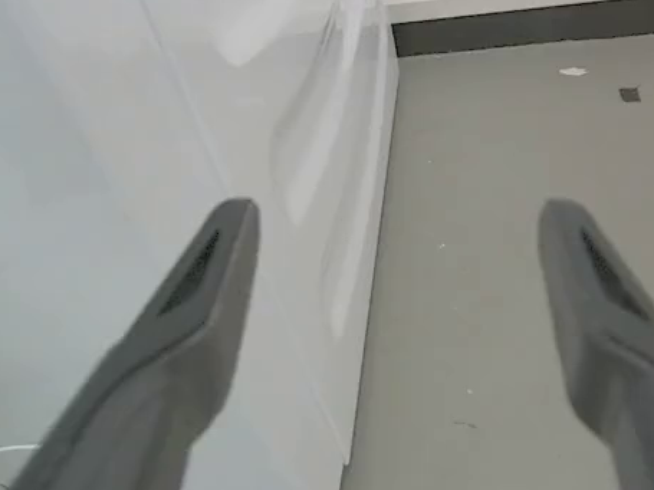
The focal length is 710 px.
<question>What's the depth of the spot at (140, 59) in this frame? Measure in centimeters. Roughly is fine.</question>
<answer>The distance from the camera to the spot at (140, 59) is 22 centimeters.</answer>
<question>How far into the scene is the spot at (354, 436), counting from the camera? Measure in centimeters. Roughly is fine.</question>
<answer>Seen from the camera, the spot at (354, 436) lies at a depth of 47 centimeters.</answer>
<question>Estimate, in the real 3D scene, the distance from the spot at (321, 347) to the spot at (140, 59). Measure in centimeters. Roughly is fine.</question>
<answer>Straight-line distance, the spot at (321, 347) to the spot at (140, 59): 22 centimeters.</answer>
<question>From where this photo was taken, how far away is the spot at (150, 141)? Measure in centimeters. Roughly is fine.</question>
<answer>The spot at (150, 141) appears at a camera distance of 22 centimeters.</answer>
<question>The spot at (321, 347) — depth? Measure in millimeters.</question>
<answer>From where the picture was taken, the spot at (321, 347) is about 394 millimeters away.</answer>
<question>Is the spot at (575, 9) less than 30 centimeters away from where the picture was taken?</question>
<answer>no</answer>
